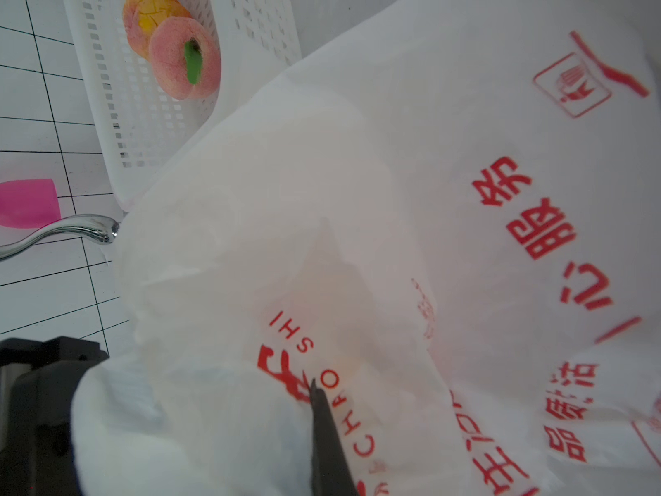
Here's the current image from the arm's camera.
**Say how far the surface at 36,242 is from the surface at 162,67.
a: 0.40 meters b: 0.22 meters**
a

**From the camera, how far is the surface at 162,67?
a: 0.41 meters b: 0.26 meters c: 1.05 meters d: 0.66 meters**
b

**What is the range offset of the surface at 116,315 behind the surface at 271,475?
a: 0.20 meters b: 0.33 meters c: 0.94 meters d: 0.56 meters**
d

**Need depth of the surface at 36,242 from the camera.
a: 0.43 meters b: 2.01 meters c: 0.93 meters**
a

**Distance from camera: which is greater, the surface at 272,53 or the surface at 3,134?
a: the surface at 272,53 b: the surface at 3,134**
b

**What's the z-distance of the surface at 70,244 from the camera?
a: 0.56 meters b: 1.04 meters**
a

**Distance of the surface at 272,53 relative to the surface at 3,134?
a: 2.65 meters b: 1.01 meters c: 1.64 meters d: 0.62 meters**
d

